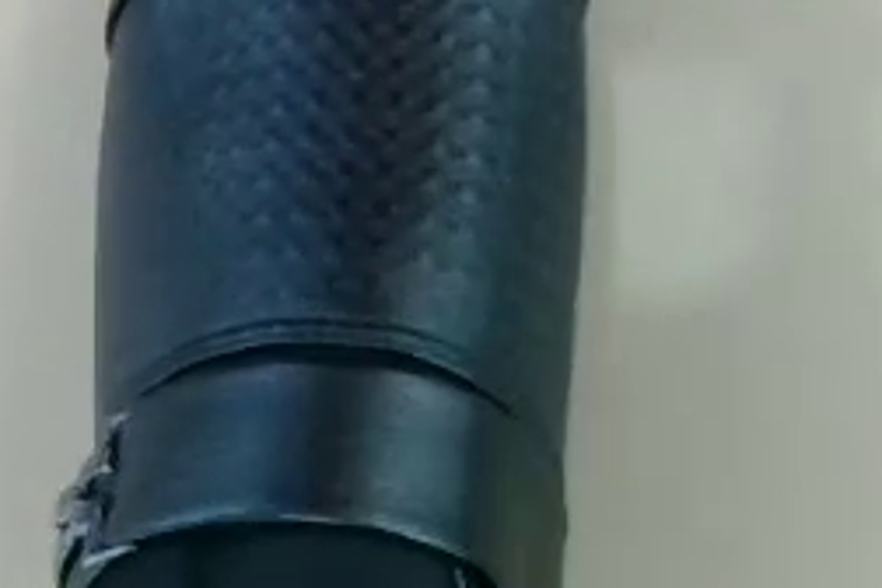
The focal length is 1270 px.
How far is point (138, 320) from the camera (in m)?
0.166
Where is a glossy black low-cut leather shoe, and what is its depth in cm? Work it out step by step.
Position in the image: (337, 239)
Edges: (100, 311), (567, 354)
Span in the image = sqrt((567 - 100)^2 + (354 - 311)^2) = 469 px
True span: about 6.4 cm
Depth = focal length * true span / span in the image = 1270 * 6.4 / 469 = 17.3 cm
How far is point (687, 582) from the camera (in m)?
0.243
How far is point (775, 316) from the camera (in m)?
0.232
